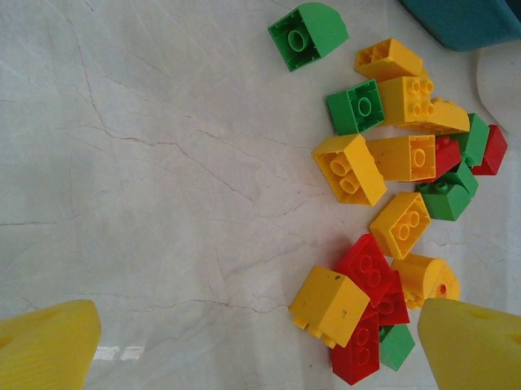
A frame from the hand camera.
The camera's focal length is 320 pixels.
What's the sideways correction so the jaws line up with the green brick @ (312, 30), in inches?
right 1.3in
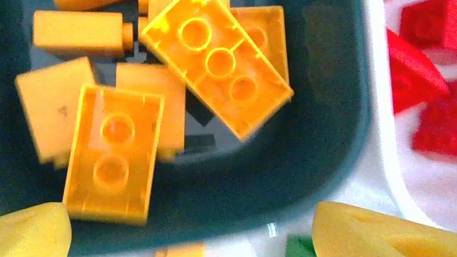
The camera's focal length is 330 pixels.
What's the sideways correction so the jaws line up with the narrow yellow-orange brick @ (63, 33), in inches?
left 2.2in
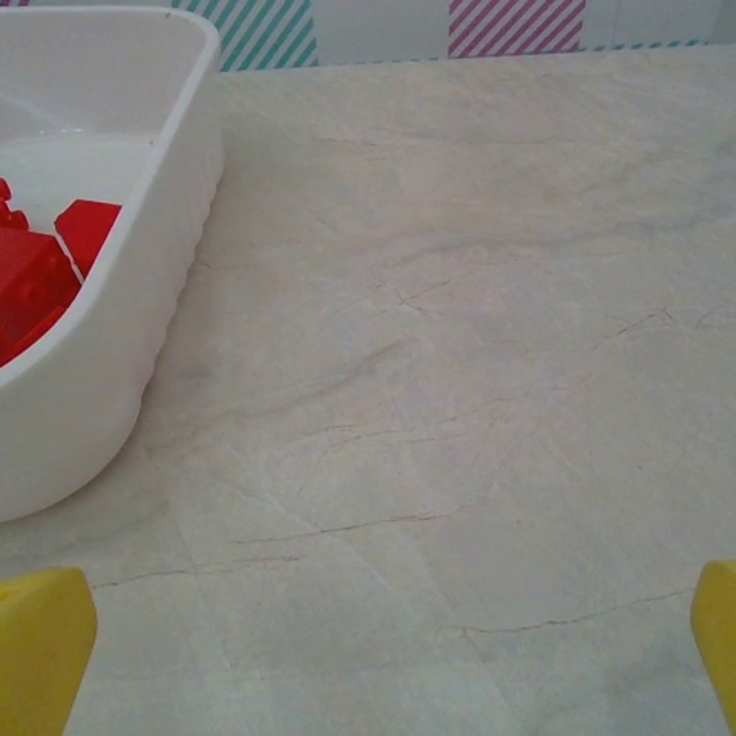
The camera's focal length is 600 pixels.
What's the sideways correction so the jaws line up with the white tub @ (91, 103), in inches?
left 6.0in
